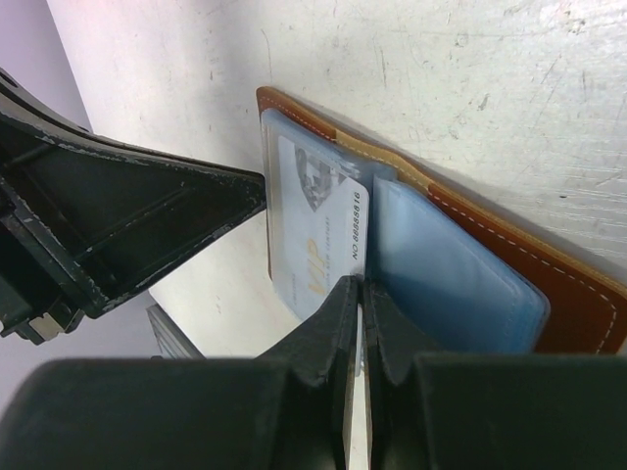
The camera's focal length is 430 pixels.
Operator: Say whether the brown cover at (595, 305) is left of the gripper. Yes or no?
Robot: No.
